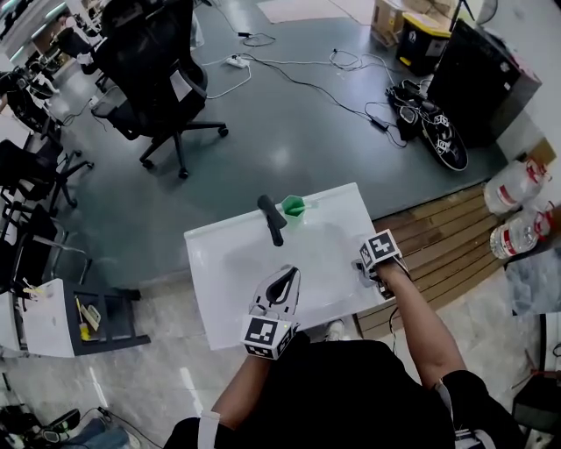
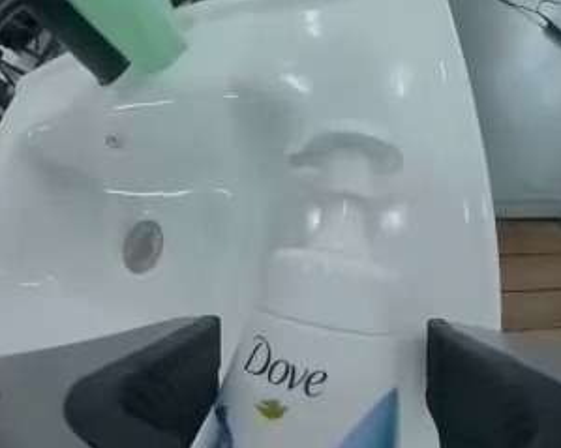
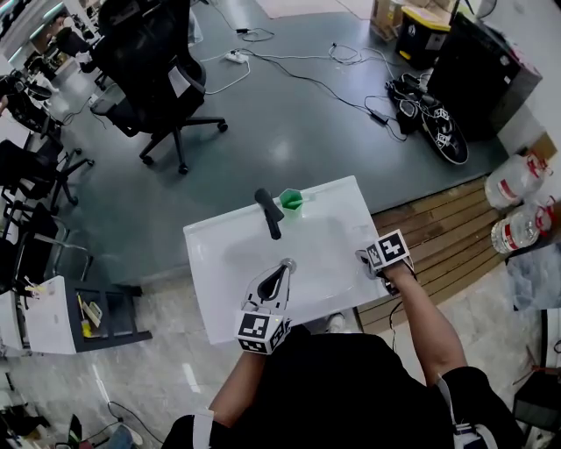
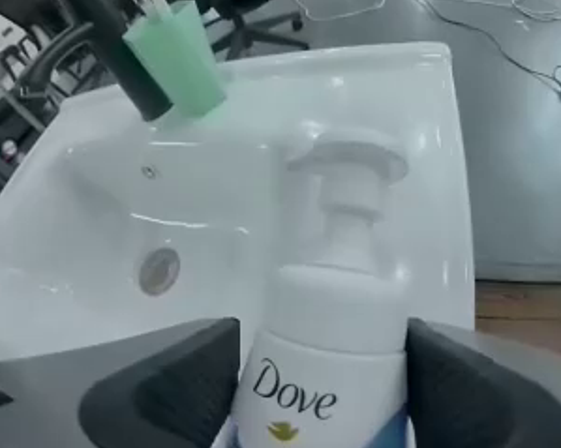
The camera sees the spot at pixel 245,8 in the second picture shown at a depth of 8.1 inches.
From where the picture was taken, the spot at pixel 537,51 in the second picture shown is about 23.2 inches away.
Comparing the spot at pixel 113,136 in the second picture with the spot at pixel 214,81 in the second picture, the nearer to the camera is the spot at pixel 214,81 in the second picture.
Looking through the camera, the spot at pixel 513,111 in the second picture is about 23.2 inches away.
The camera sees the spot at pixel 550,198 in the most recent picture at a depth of 22.3 inches.
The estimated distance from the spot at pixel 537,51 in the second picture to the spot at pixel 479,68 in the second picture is 9.7 inches.
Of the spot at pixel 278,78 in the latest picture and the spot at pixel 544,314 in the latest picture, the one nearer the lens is the spot at pixel 278,78 in the latest picture.
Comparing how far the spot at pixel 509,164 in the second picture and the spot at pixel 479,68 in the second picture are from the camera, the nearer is the spot at pixel 509,164 in the second picture.
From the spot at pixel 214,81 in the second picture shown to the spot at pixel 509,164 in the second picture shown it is 28.3 inches.
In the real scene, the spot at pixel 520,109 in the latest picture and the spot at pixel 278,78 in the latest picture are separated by 37.8 inches, point to point.
